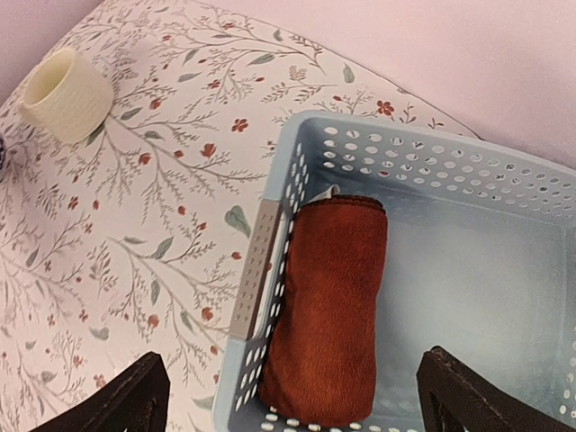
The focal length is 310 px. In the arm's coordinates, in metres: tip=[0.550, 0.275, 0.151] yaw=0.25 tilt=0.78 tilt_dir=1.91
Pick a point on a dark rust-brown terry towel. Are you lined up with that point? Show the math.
Dark rust-brown terry towel: pixel (328, 307)
Going straight down, the gripper lands at: (305, 347)
Error right in the picture ≈ 0.015 m
Error up in the picture ≈ 0.024 m
Picture right, in the arm's axes = (cos(yaw), sin(yaw)) = (cos(0.25), sin(0.25)) = (0.969, 0.247)
Picture up, in the arm's axes = (-sin(yaw), cos(yaw)) = (-0.247, 0.969)
Move = error right × picture right + error up × picture up = 0.015 × (0.969, 0.247) + 0.024 × (-0.247, 0.969) = (0.009, 0.027) m
New position = tip + move = (0.550, 0.275) + (0.009, 0.027) = (0.559, 0.302) m
Length of the move = √(0.009² + 0.027²) = 0.028 m
Lined up (within 0.02 m)? 0.028 ≥ 0.02, so no
